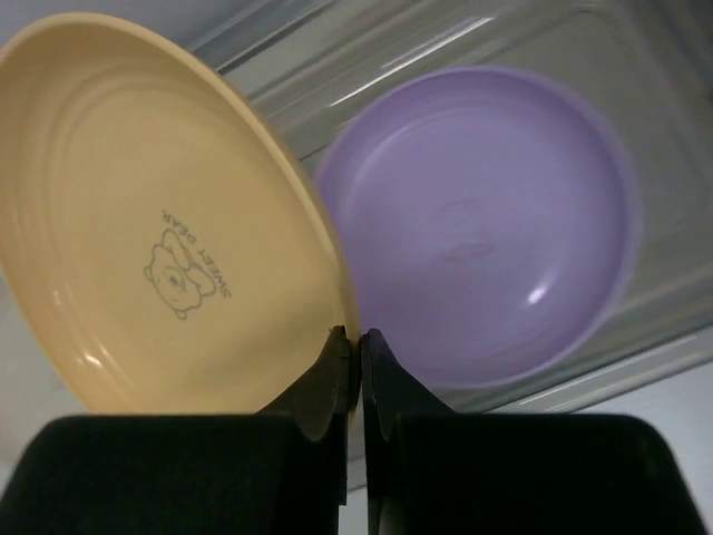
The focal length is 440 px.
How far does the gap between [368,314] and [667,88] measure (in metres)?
0.265

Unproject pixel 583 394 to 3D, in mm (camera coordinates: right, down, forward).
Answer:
(155, 86, 309)

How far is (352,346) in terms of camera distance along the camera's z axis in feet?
0.414

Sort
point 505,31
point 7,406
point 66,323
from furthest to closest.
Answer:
point 7,406 → point 505,31 → point 66,323

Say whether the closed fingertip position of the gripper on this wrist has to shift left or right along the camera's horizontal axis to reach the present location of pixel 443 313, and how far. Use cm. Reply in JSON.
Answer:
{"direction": "right", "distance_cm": 5.2}

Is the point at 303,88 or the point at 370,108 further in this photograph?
the point at 303,88

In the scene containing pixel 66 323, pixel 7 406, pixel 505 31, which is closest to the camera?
pixel 66 323

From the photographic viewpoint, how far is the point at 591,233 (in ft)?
0.804

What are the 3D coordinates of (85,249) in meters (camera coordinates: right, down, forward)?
(-0.131, -0.011, 0.204)

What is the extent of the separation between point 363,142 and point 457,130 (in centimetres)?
6.1

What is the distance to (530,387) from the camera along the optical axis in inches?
12.48

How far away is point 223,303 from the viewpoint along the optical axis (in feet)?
0.579

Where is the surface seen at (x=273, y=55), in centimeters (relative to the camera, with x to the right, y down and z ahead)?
(-8.0, -19.0, 38.0)

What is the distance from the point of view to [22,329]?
42.7cm

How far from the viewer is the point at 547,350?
243 mm

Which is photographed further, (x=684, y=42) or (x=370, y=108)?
(x=684, y=42)

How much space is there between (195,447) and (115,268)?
0.643ft

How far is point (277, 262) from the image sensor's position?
15.7 cm

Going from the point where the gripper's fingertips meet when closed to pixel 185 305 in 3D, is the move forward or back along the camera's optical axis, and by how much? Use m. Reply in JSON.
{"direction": "forward", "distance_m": 0.038}

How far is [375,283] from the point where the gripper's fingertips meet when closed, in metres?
0.137

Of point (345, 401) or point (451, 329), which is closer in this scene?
point (345, 401)

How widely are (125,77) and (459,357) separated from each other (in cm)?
21.5

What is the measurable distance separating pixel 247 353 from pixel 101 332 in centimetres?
9.0

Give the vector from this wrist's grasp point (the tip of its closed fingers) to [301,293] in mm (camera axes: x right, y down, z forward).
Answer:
(-20, -14, 7)

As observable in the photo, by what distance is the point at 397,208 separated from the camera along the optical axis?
28.6cm

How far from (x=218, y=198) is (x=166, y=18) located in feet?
1.110

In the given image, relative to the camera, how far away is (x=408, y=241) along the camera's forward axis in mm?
283
